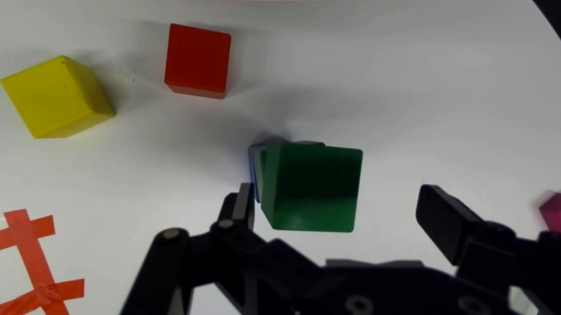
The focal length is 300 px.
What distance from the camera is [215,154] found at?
0.306 m

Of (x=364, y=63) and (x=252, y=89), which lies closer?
(x=252, y=89)

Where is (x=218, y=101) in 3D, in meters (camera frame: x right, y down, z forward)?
(-0.058, -0.057, 0.304)

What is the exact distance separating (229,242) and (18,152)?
0.279 metres

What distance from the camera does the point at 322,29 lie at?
31.8cm

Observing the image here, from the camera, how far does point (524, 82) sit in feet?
1.211

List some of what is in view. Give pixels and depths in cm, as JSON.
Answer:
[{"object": "yellow cube", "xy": [53, 96], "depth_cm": 23.2}, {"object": "top green cube", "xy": [317, 181], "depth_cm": 17.0}, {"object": "red cube", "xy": [198, 59], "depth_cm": 25.0}]

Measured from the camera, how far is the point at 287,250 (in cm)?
9.5

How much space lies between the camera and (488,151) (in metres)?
0.367

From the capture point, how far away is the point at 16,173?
0.274 meters

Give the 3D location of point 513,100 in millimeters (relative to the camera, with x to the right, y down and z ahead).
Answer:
(292, -70, 368)

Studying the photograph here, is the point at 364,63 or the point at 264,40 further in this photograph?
the point at 364,63

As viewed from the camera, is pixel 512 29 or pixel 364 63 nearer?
pixel 364 63

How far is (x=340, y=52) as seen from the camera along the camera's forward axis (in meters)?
0.323

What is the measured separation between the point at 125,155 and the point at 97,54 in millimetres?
97

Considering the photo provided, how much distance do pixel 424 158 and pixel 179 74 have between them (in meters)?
0.283

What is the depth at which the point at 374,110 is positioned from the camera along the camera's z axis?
33.5cm

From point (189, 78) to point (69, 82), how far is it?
0.090 m
